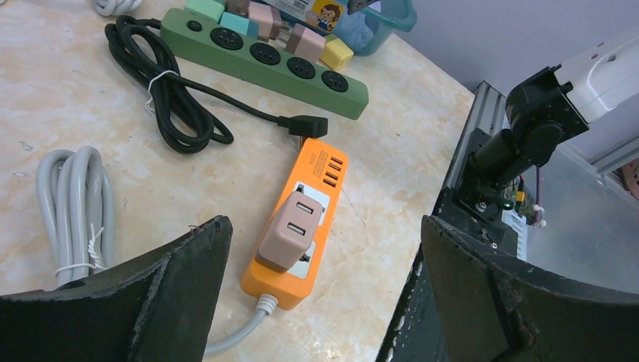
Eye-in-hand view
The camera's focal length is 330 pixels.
If the camera may only move in a straight line, which of the plug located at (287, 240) or the orange power strip is the longer trip to bump?
the orange power strip
If the two objects were actually the same size, which would look smaller in the image, the orange power strip or the plug?
the orange power strip
